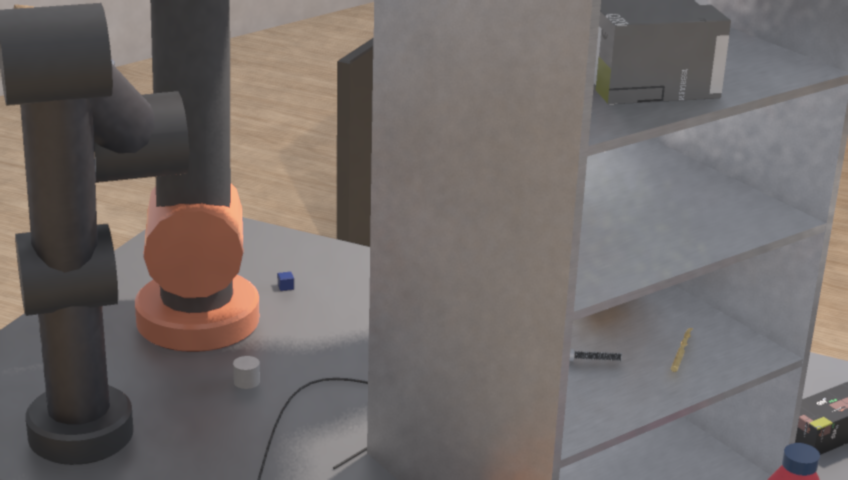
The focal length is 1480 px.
From the lens, the box located at (x=660, y=51) is about 1.16 m away.
The surface at (x=35, y=342) sits deeper in the scene than the bolt located at (x=594, y=355), by 0.29 m.
Of the pair the block located at (x=285, y=281) and the surface at (x=215, y=475), the one farther out is the block located at (x=285, y=281).
